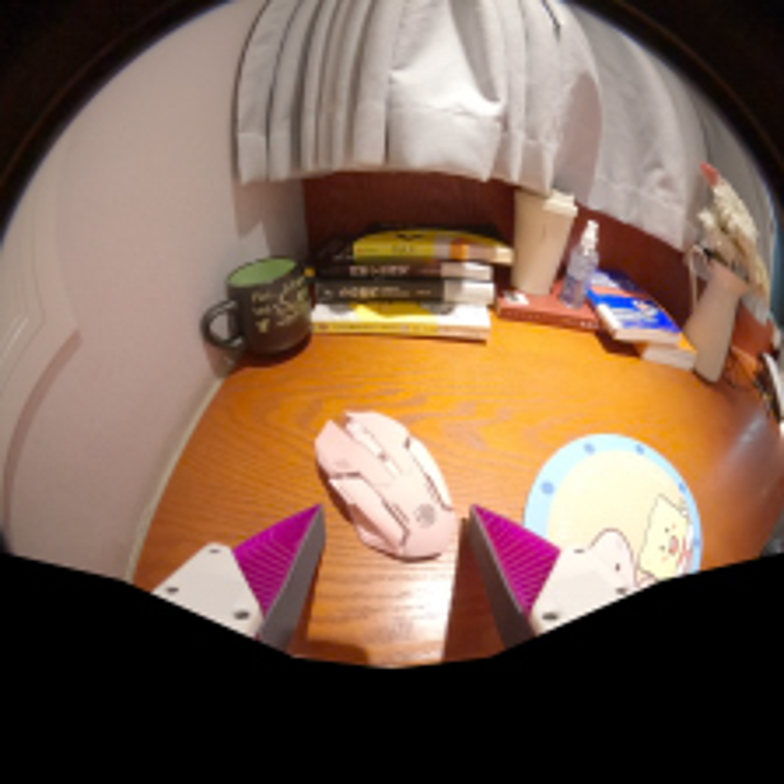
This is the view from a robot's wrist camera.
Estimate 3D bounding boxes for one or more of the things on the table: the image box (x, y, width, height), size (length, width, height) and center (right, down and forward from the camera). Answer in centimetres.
- pink computer mouse: [315, 413, 143, 147]; [12.0, 6.2, 4.0]; [-0.6, 6.1, 20.1] cm

